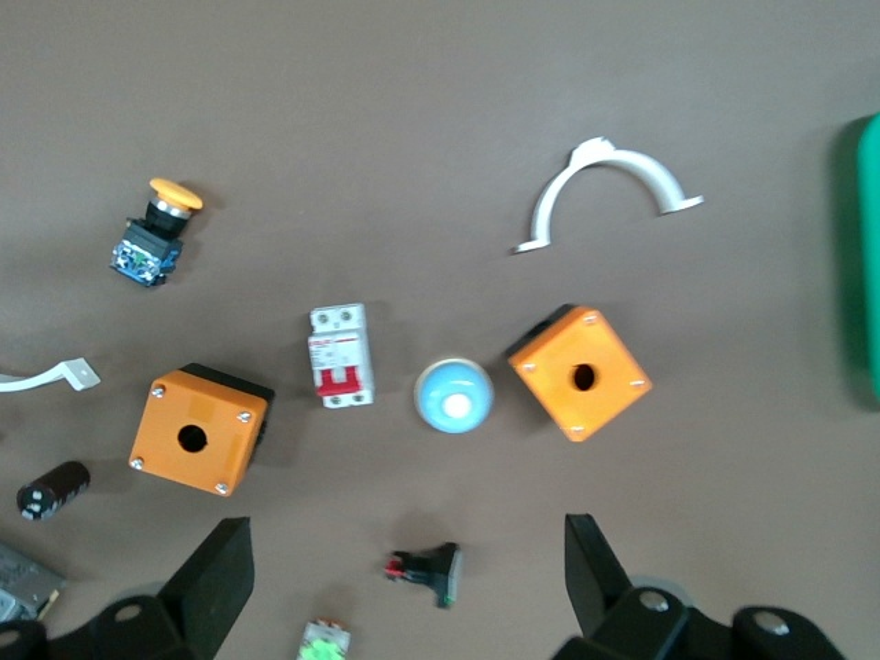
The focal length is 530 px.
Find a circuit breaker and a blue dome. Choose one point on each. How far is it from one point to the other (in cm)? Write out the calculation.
Circuit breaker: pixel (337, 343), depth ~ 38.3 cm
Blue dome: pixel (454, 391), depth ~ 41.8 cm
Difference across the image ~ 9.3 cm
Depth difference = 41.8 - 38.3 = 3.5 cm
Straight-line distance = sqrt(difference across the image**2 + depth difference**2) = sqrt(9.3**2 + 3.5**2) = 9.9 cm
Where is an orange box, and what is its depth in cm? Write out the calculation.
Position in the image: (575, 365)
Edges: (539, 399), (618, 338)
Apparent span = sqrt((618 - 539)**2 + (399 - 338)**2) = 100 px
Physical span ~ 7.5 cm
Depth = focal length * physical span / apparent span = 530 * 7.5 / 100 = 39.8 cm
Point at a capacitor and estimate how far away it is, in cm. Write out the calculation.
Position in the image: (47, 494)
Edges: (45, 475), (62, 505)
Apparent span = sqrt((62 - 45)**2 + (505 - 475)**2) = 34 px
Physical span ~ 2.7 cm
Depth = focal length * physical span / apparent span = 530 * 2.7 / 34 = 42.1 cm
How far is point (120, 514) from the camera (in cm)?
45.9
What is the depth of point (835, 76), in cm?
43.8
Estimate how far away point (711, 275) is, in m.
0.457
